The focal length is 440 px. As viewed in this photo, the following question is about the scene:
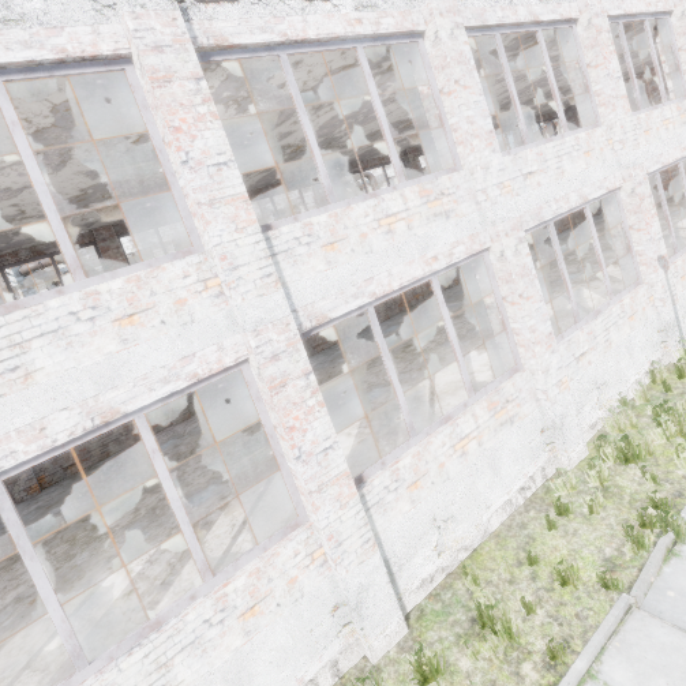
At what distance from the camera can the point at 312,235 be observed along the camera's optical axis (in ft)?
17.8

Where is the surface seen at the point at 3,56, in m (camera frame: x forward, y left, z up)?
(3.66, 3.16, 2.66)

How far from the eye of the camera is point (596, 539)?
21.2 feet

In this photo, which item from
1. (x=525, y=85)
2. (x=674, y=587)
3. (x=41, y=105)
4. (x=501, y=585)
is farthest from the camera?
(x=525, y=85)

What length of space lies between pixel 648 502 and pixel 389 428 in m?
4.11

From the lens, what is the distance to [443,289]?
2080cm

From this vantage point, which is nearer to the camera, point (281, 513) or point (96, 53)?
point (96, 53)

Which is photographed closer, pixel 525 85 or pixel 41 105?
pixel 41 105

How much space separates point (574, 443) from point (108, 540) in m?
8.68

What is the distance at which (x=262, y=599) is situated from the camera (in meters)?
5.16

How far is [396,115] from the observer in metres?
12.4

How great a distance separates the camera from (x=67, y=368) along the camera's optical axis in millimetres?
4044

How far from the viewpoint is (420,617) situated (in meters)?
6.18

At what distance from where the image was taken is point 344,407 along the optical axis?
35.5ft

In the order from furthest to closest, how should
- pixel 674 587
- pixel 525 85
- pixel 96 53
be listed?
pixel 525 85, pixel 674 587, pixel 96 53

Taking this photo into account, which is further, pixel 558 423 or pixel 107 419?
pixel 558 423

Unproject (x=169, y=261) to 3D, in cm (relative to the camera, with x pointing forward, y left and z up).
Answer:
(462, 191, 91)

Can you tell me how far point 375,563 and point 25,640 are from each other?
5.19 meters

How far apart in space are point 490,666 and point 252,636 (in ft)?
8.77

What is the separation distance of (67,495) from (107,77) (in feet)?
34.6

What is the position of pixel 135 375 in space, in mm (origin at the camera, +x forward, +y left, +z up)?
(4369, 2121, -322)

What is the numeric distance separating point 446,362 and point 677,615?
22.2 ft

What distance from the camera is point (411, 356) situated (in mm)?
12858
